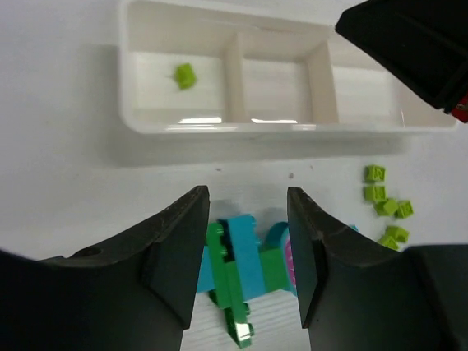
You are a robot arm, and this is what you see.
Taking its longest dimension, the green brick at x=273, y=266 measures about 3.1 centimetres.
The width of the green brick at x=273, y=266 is 1.8 centimetres.
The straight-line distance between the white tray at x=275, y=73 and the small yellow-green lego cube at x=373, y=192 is 15.4 centimetres.
